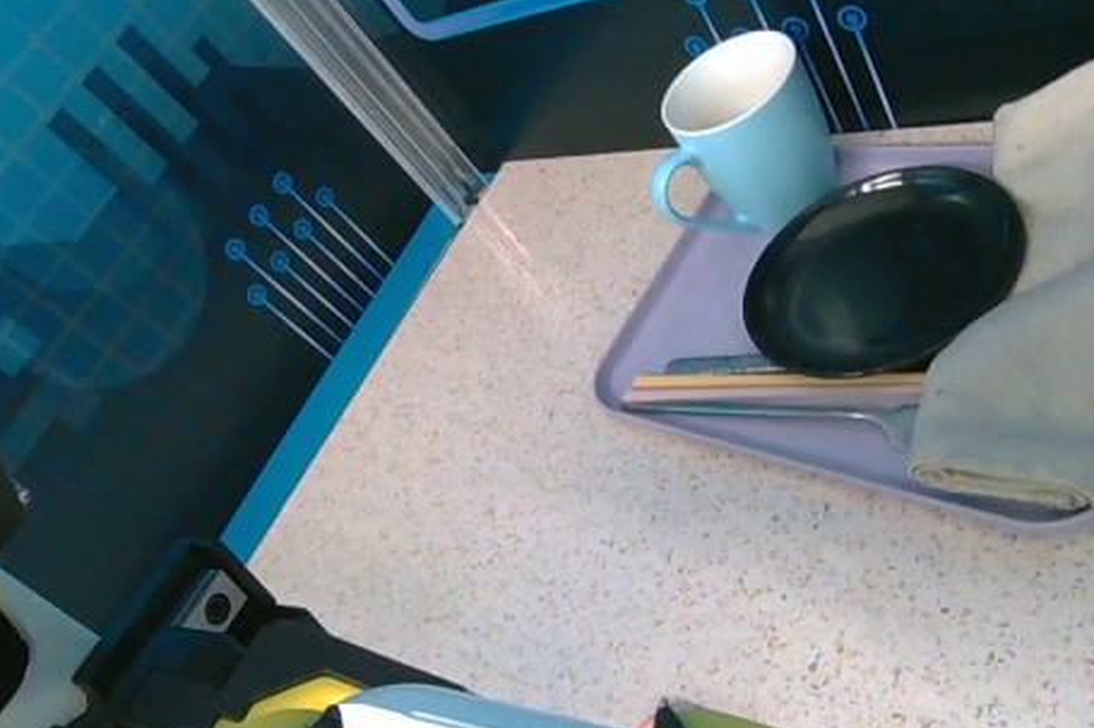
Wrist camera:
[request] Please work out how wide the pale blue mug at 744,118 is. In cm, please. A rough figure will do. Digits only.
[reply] 9
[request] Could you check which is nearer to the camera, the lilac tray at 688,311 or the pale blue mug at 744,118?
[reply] pale blue mug
